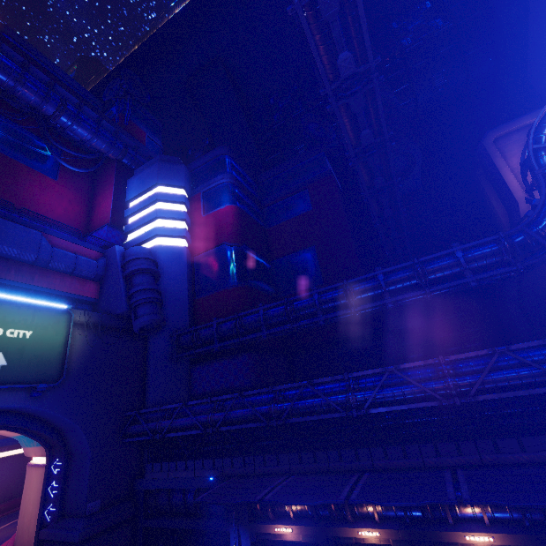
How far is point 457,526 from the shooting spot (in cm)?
1368

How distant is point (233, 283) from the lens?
2956 cm

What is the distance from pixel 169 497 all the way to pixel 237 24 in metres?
68.0

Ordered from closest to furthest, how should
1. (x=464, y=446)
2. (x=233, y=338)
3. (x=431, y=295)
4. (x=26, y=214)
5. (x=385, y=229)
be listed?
(x=464, y=446) < (x=431, y=295) < (x=233, y=338) < (x=385, y=229) < (x=26, y=214)

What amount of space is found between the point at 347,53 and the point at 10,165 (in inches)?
1496

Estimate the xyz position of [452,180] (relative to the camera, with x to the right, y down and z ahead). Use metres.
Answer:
(30.35, -15.69, 47.68)

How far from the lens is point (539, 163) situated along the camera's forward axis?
17.9 meters

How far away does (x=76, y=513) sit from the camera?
19669 millimetres

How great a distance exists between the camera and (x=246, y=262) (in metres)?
31.5

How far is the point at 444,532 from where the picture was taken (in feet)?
44.0

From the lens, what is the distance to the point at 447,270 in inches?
735

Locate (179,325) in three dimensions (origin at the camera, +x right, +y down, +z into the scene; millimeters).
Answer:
(-9589, 5433, 29029)

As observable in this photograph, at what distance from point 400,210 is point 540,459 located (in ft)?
62.7

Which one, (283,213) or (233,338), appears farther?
(283,213)

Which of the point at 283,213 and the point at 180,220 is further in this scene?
the point at 283,213

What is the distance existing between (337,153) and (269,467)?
56.6m

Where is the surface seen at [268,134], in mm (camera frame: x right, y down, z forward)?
(-896, -28858, 58678)

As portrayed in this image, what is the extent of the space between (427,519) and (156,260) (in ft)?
90.9

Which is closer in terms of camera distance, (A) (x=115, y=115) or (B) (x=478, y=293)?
(B) (x=478, y=293)

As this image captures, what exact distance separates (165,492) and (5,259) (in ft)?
70.6

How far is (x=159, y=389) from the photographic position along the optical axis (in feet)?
85.3

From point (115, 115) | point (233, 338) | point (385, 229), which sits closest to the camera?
point (233, 338)

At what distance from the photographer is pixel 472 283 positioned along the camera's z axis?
1746 cm
